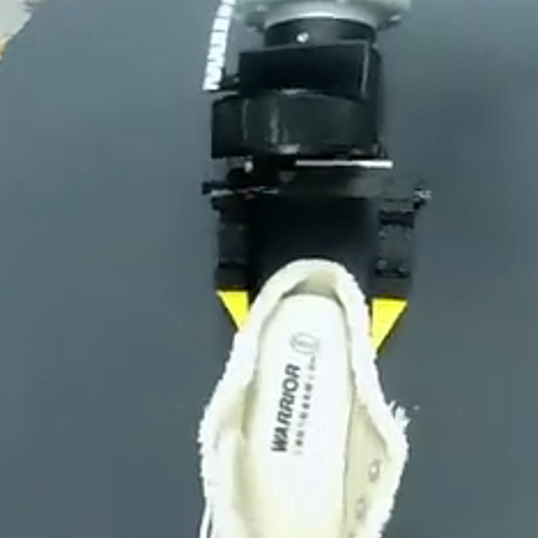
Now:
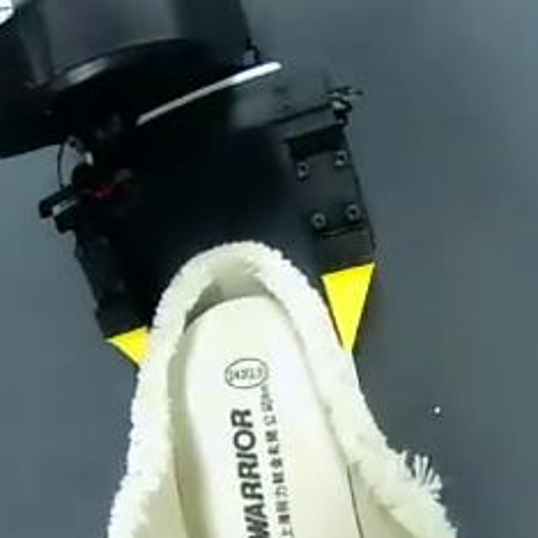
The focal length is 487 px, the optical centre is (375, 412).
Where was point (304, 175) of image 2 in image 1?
[382, 235]
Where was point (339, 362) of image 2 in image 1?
[368, 356]
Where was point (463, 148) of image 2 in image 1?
[492, 243]
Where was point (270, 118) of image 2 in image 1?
[375, 195]
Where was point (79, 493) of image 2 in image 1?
[157, 388]
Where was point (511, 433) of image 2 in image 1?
[463, 437]
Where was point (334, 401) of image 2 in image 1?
[359, 378]
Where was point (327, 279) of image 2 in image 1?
[375, 301]
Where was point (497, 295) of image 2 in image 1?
[481, 347]
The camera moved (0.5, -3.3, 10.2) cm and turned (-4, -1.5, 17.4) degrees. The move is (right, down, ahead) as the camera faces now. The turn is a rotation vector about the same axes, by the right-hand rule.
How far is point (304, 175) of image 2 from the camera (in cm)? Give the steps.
Same point in image 1: (382, 235)
Lens distortion: too large to triangulate
Depth ~ 15.0 cm
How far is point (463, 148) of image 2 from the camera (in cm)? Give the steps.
Same point in image 1: (492, 243)
Lens distortion: too large to triangulate
Depth ~ 21.6 cm
